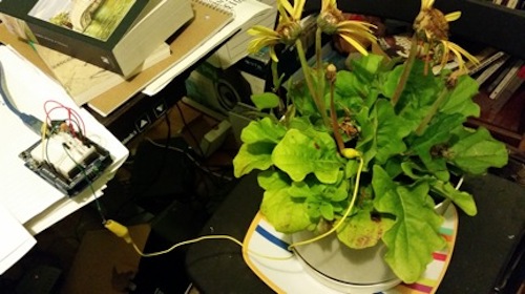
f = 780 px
How far off is the large green leaf seen at (x=407, y=225) from whoever took this picture in millimeters? Just the number. 584
Give the 3D distance separating the small electronic component seen at (x=67, y=161) and the yellow cable seen at (x=129, y=240). Measure in millimeters. Just the number. 120
Is the red wire seen at (x=68, y=113) more distant from the camera than 1400 millimetres? Return a boolean. False
Say the depth of the book seen at (x=90, y=74). Measure in millimeters. Just the number. 748
Need depth of the yellow cable seen at (x=129, y=240) from the camera. Measure in millimeters. Just the number. 768
what depth is the small electronic component at
Measure in millimeters. Just the number. 690
How far back from the lens is pixel (x=34, y=43) in millimeters? Just the number. 785
What's the z-distance of pixel (x=1, y=138) from the camera in millimeters? Just the number. 741
